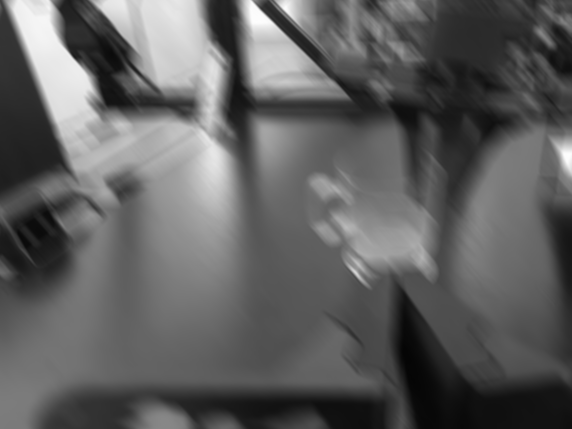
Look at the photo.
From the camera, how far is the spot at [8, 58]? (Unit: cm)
209.5
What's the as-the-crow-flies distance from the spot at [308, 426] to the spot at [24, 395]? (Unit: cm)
28.5
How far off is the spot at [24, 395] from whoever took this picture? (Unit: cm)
26.9
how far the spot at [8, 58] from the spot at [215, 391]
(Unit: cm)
246.0
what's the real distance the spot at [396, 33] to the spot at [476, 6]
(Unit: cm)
138.1
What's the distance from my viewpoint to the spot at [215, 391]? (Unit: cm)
3.8
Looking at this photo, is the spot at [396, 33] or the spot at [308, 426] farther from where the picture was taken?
spot at [396, 33]
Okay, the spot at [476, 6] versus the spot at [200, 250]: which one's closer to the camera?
spot at [476, 6]
